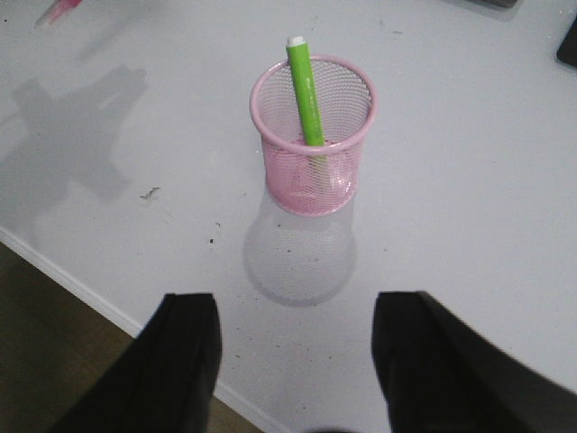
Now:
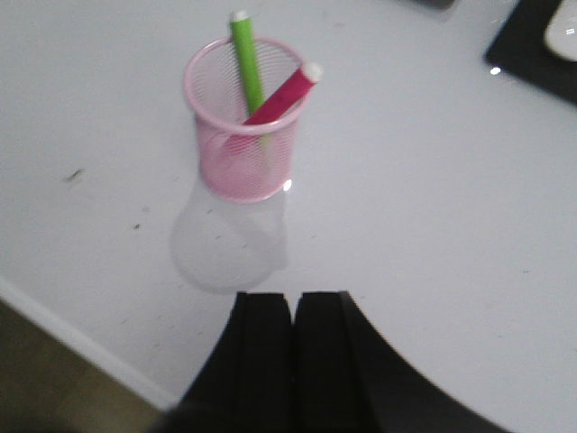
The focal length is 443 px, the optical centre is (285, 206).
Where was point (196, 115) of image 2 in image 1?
[263, 136]
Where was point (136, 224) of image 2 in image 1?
[210, 238]
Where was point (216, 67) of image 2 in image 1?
[282, 88]
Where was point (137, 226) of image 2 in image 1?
[211, 241]
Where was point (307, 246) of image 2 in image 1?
[377, 258]
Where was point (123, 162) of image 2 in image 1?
[197, 182]
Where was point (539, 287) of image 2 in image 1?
out of view
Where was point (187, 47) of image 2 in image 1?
[250, 66]
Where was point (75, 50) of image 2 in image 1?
[148, 78]
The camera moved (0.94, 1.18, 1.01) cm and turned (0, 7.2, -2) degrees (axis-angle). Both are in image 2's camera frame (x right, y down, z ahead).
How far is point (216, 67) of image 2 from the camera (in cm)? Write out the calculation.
Same point in image 1: (282, 88)
Lens distortion: small
Without the rotation = (282, 88) rotated by (0, -7.2, 2) degrees = (230, 86)
Parallax in y = 86 − 67 = 19 px
Pixels from centre = 86 − 206 = -120 px
Depth = (focal length × move down − pixels from centre × move ahead) ÷ parallax = (443 × 1.18 − (-120) × 1.01) ÷ 19 = (522.74 − (-121.2)) ÷ 19 = 643.94 ÷ 19 = 33.9 cm
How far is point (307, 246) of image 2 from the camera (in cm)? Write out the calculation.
Same point in image 1: (377, 258)
Lens distortion: small
Without the rotation = (377, 258) rotated by (0, -7.2, 2) degrees = (318, 259)
Parallax in y = 259 − 246 = 13 px
Pixels from centre = 259 − 206 = 53 px
Depth = (focal length × move down − pixels from centre × move ahead) ÷ parallax = (443 × 1.18 − 53 × 1.01) ÷ 13 = (522.74 − 53.53) ÷ 13 = 469.21 ÷ 13 = 36.1 cm
